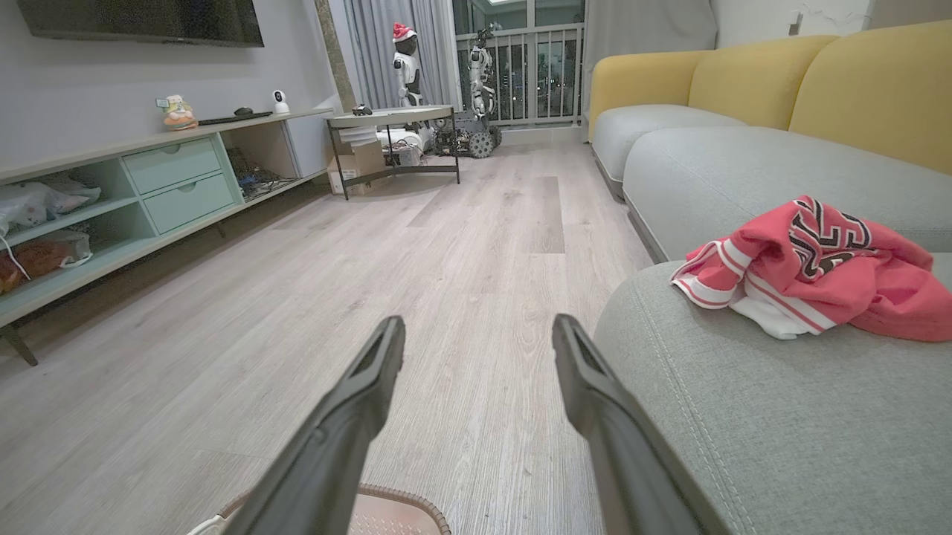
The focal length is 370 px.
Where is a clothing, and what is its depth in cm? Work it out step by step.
Position in the image: (811, 270)
Edge pixels: (811, 332), (812, 199)
Span in pixels = √((812 - 811)² + (332 - 199)²) = 133 px
True span ≈ 11.5 cm
Depth = focal length · true span / span in pixels = 370 · 11.5 / 133 = 32.0 cm
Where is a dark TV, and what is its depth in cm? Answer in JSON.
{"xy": [153, 21], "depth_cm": 164.5}
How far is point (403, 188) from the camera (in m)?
2.531
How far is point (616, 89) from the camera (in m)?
2.619
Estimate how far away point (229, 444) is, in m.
0.739
